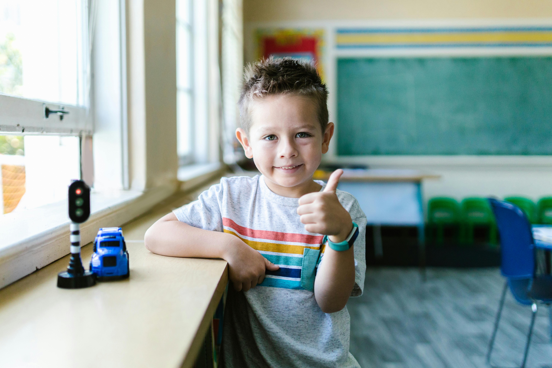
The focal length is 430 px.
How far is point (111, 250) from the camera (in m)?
0.737
